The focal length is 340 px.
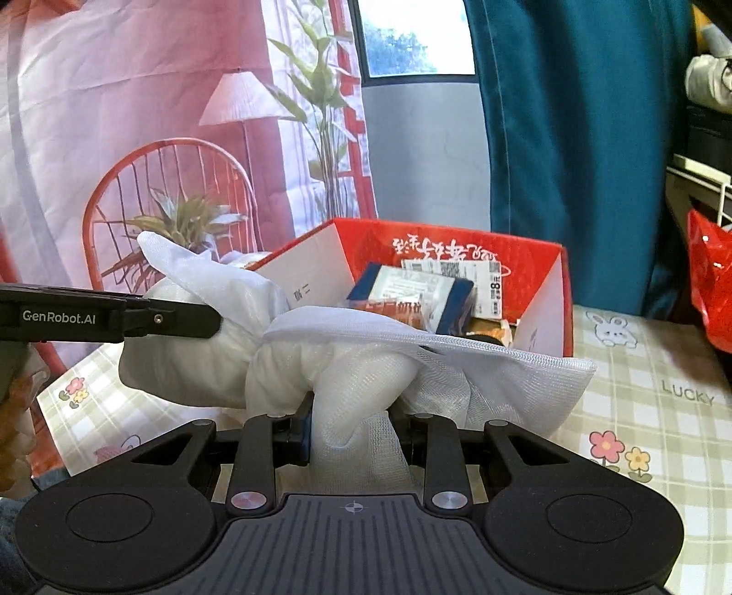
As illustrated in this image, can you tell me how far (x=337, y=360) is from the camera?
0.116 m

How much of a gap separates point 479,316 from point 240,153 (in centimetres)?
59.7

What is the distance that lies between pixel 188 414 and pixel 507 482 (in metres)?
0.361

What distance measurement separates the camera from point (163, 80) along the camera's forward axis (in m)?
0.451

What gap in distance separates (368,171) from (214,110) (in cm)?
60.3

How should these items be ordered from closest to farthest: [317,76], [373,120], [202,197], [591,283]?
1. [591,283]
2. [202,197]
3. [317,76]
4. [373,120]

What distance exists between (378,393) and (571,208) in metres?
0.468

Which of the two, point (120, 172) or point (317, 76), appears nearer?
point (120, 172)

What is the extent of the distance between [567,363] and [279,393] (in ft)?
0.349

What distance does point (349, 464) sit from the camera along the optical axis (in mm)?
95

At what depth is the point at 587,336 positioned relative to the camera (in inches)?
14.79

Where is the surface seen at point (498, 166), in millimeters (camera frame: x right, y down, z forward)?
(217, -225, 430)

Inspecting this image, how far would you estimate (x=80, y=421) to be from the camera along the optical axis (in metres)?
0.335

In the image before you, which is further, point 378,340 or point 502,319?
point 502,319

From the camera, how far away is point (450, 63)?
1535mm

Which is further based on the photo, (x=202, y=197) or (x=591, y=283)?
(x=202, y=197)

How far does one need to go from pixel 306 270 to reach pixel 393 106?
5.815 ft

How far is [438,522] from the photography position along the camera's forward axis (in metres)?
0.050

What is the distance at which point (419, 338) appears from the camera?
0.109m

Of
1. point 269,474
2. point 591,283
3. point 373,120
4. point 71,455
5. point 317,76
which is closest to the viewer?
point 269,474

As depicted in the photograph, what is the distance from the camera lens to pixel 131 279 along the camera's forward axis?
53.8 centimetres

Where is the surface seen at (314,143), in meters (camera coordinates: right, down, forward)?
(-0.097, -0.478, 0.832)

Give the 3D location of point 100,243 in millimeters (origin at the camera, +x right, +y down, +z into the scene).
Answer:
(-434, -134, 467)
